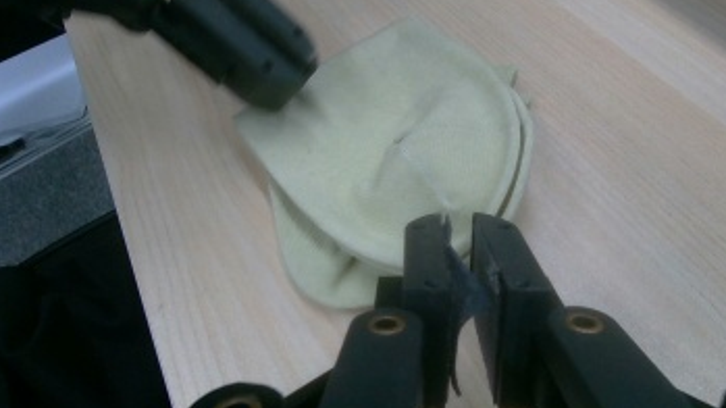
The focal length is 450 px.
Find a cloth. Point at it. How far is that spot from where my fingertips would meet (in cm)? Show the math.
Where the fingertips would meet: pixel (450, 247), depth ~ 11.2 cm
Cloth: pixel (396, 144), depth ~ 13.7 cm
Ahead = object depth - fingertip depth = 13.7 - 11.2 = 2.5 cm
Right of the fingertips ~ -1.5 cm
Down from the fingertips ~ -2.9 cm
Total distance = sqrt(ahead**2 + right**2 + down**2) = sqrt(2.5**2 + (-1.5)**2 + (-2.9)**2) = 4.1 cm
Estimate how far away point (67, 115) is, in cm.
107.5
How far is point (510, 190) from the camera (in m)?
0.119
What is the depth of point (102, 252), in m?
0.277
